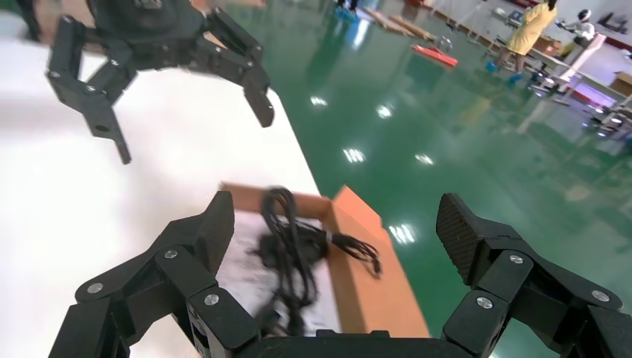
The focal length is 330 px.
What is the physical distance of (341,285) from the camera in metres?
0.434

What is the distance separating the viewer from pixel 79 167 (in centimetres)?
43.8

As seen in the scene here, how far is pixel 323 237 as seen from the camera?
0.468 metres

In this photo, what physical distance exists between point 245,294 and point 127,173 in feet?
0.804

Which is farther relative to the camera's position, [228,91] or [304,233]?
[228,91]

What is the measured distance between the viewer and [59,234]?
0.363 metres

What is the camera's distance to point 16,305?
0.303m

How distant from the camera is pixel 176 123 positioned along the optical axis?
1.841ft

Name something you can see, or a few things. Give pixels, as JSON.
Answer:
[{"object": "cord", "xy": [286, 253]}]

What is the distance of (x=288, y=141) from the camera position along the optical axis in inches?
24.11

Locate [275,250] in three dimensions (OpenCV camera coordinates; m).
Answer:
(-0.057, 0.090, 0.435)

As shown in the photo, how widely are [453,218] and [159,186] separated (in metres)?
0.421

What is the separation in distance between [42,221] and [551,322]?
0.472 meters

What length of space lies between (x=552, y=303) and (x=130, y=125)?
58.8 centimetres

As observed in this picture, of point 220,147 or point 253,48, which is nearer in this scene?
point 253,48

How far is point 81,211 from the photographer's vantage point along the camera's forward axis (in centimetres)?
39.1

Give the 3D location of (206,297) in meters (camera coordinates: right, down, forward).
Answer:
(-0.028, 0.029, 0.082)

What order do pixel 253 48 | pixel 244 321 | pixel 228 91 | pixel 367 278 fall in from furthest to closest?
1. pixel 228 91
2. pixel 367 278
3. pixel 253 48
4. pixel 244 321
